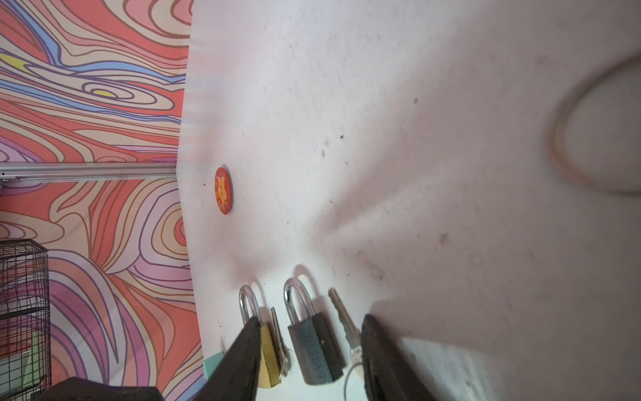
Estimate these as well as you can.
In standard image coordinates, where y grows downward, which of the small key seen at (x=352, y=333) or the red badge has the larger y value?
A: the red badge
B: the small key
B: the small key
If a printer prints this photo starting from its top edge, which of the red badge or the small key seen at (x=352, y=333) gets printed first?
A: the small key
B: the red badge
B: the red badge
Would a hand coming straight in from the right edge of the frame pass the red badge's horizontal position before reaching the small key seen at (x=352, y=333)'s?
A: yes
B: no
B: no
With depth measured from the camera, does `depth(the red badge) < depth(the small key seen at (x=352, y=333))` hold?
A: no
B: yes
A: no
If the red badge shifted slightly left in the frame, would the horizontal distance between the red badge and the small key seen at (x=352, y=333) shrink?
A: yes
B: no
B: no
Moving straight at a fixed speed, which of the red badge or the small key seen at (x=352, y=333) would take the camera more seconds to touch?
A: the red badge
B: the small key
A: the red badge
